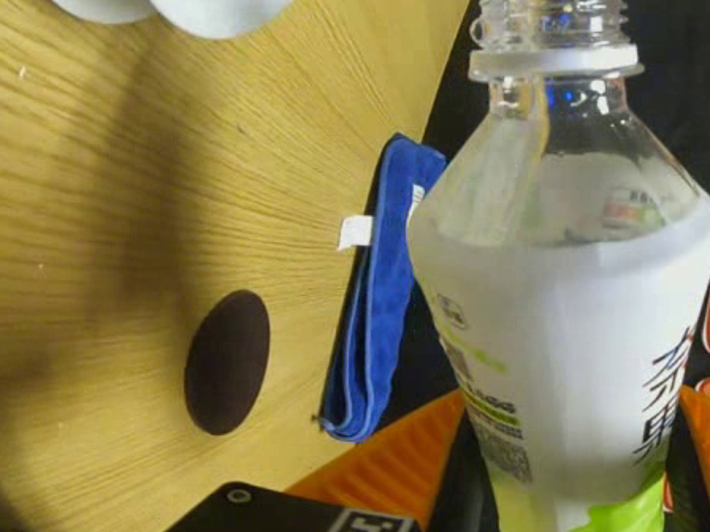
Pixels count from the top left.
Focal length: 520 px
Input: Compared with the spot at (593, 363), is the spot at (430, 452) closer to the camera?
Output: No.
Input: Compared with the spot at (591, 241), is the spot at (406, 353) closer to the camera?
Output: No.
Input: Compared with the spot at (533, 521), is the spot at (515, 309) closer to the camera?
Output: Yes.
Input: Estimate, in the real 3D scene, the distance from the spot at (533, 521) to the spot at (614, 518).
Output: Approximately 2.2 centimetres.
